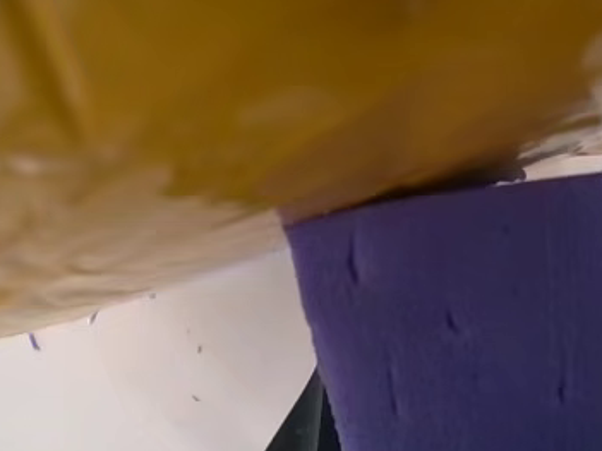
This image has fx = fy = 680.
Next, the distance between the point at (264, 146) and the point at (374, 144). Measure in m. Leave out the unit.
0.008
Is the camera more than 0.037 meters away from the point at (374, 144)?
Yes
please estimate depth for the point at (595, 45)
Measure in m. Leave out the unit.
0.045
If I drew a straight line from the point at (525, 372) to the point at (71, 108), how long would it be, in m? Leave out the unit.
0.040
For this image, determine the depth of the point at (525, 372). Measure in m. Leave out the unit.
0.056
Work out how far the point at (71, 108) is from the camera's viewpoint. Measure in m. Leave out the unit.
0.041
